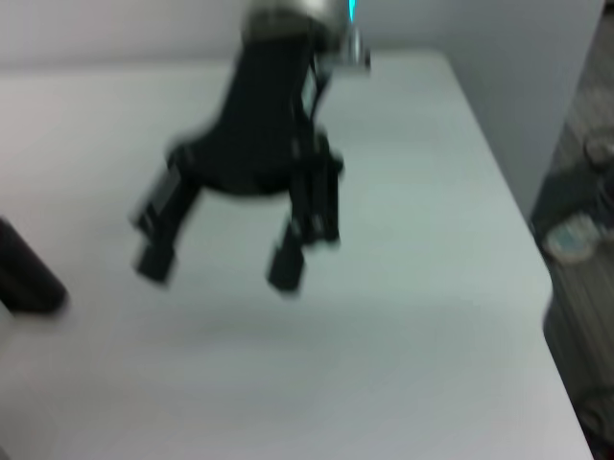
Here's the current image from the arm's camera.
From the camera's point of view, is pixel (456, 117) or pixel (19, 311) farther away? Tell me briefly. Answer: Pixel (456, 117) sits farther back.
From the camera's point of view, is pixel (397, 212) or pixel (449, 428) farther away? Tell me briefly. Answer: Pixel (397, 212) sits farther back.
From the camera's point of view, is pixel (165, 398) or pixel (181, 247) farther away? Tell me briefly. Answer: Pixel (181, 247) sits farther back.
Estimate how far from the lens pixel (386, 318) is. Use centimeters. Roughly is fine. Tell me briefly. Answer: Estimated at 44cm.
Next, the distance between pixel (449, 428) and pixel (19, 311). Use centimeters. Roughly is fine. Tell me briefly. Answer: I get 30cm.
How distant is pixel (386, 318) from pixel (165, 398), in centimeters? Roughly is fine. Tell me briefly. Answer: About 17cm.
